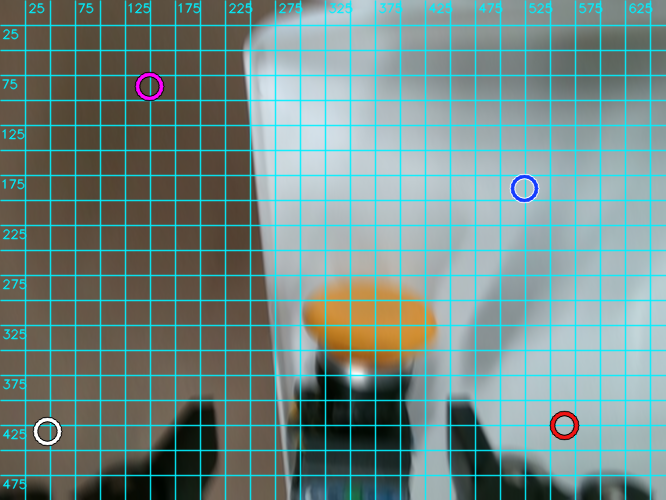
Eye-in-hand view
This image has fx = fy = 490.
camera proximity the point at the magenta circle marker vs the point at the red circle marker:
point at the red circle marker
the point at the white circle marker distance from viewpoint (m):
0.43
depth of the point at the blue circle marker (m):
0.15
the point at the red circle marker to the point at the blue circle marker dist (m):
0.09
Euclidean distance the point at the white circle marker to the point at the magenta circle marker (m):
0.31
